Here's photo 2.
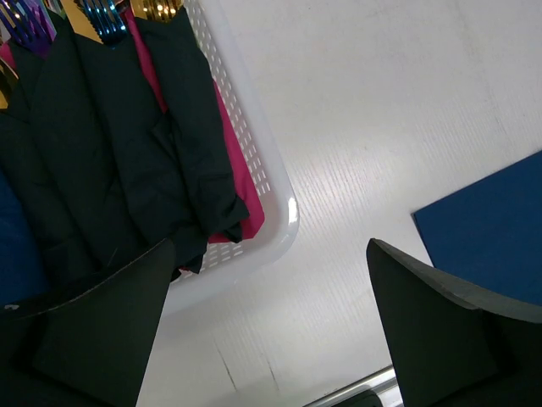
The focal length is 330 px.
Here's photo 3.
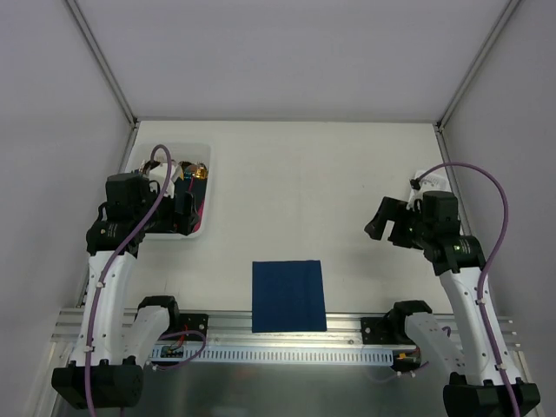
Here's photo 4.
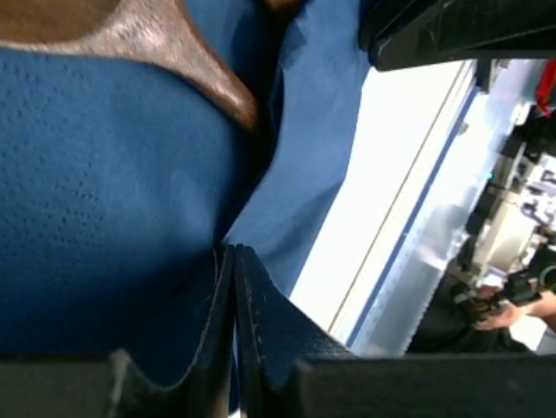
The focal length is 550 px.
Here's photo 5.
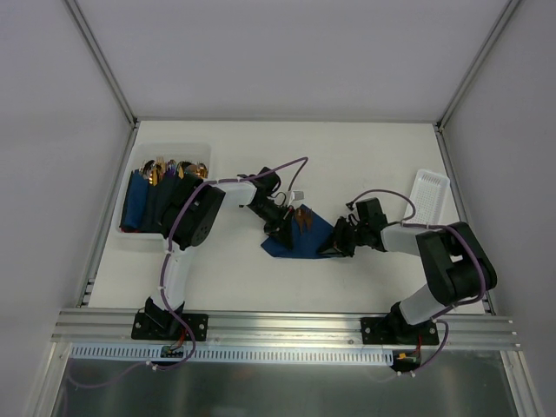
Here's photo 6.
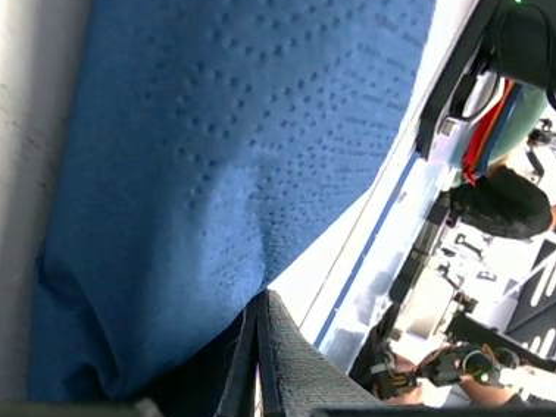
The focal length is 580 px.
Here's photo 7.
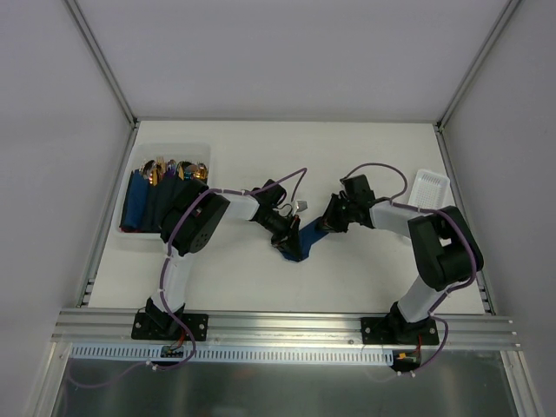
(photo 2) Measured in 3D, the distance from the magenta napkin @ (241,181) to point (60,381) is 20.6 centimeters.
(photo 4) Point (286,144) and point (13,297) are 8.0 centimeters apart.
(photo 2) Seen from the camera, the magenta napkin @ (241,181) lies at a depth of 26.9 centimeters.
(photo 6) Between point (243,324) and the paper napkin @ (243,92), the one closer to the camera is the paper napkin @ (243,92).
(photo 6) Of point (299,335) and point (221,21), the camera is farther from point (299,335).
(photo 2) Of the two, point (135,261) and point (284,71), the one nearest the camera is point (135,261).
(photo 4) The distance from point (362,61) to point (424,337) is 98.2 centimeters.
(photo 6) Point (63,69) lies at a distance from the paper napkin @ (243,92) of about 2.4 centimeters.
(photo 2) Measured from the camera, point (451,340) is 8.0 centimeters away.
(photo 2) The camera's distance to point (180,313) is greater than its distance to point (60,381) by 26.6 centimeters.
